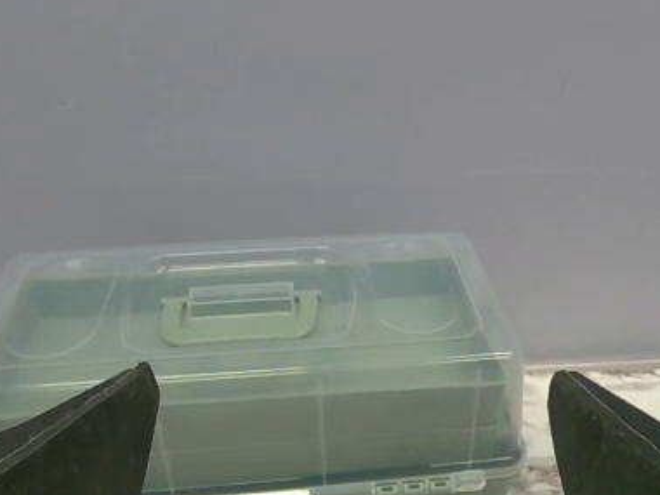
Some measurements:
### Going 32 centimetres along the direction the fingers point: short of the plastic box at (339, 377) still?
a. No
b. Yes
a.

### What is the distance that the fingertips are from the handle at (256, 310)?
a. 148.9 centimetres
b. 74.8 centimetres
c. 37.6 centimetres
c.

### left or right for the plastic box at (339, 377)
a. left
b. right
a.

